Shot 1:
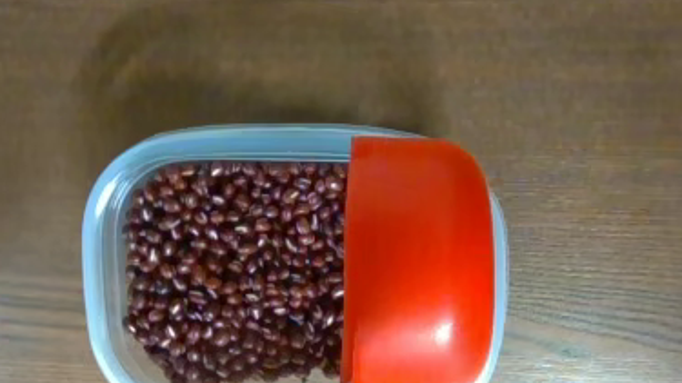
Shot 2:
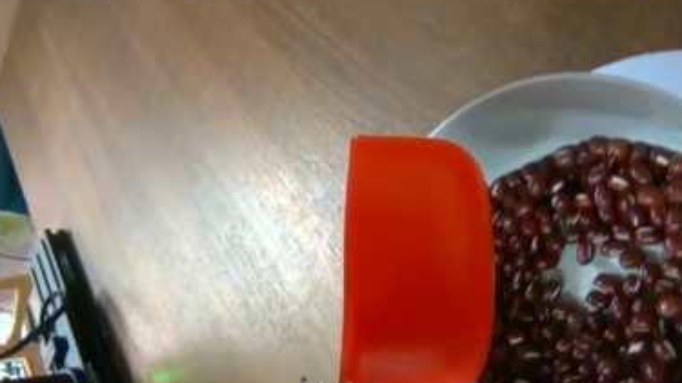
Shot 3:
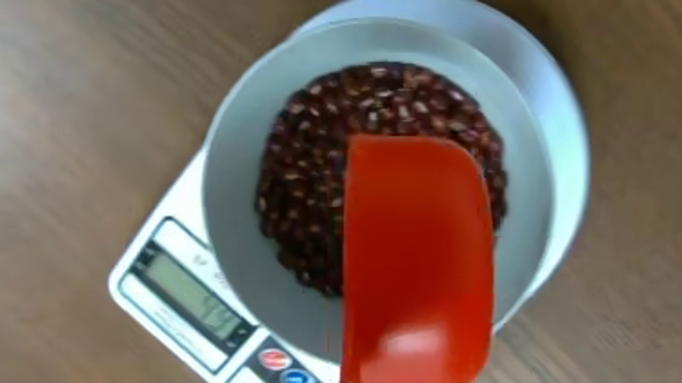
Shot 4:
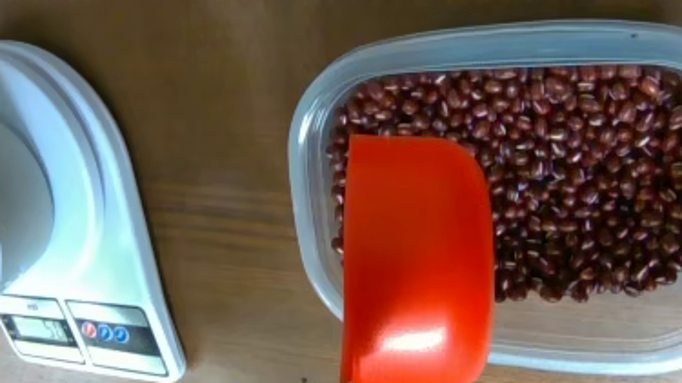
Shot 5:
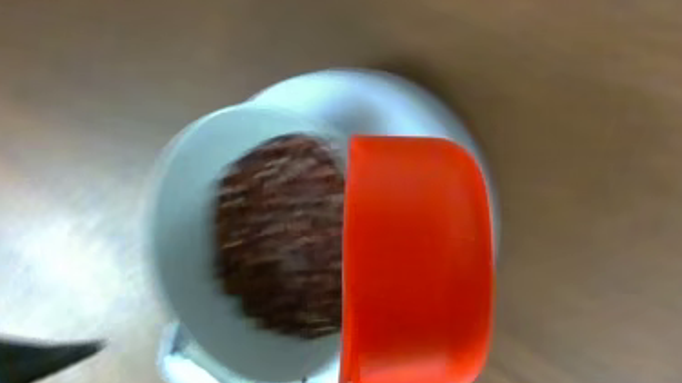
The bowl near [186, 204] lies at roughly 284mm from the camera.
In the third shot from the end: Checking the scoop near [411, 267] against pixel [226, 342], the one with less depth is the scoop near [411, 267].
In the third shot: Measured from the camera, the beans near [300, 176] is 233mm away.
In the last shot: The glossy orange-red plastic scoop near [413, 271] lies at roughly 101mm from the camera.
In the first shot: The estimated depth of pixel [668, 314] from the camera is 278mm.
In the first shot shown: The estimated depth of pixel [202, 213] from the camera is 239mm.
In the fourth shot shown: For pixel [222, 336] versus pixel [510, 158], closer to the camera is pixel [510, 158].
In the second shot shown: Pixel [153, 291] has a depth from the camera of 477mm.
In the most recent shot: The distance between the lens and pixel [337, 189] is 269mm.
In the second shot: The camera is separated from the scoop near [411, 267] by 104mm.
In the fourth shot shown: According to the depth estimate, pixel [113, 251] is 351mm from the camera.
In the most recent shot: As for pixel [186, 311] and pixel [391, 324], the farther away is pixel [186, 311].
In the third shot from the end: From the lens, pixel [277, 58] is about 196mm away.
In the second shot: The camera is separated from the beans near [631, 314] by 171mm.
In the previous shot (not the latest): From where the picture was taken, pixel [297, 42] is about 291mm away.
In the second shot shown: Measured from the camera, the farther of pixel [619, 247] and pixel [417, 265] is pixel [619, 247].
